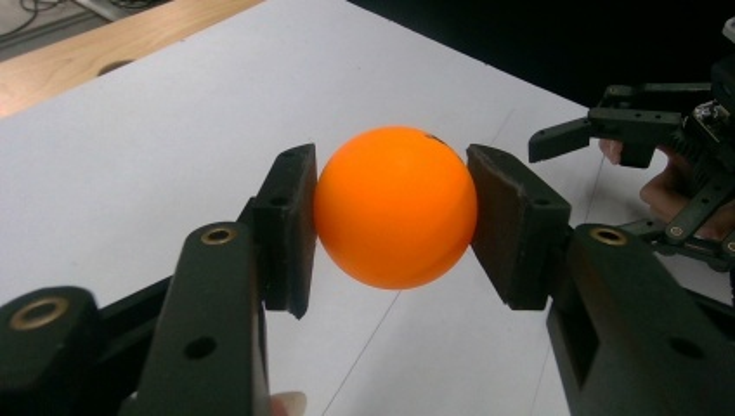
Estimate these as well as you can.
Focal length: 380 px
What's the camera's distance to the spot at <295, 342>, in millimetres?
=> 202
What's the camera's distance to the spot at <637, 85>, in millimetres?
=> 250
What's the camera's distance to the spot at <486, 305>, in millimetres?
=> 235
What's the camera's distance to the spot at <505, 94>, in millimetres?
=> 389
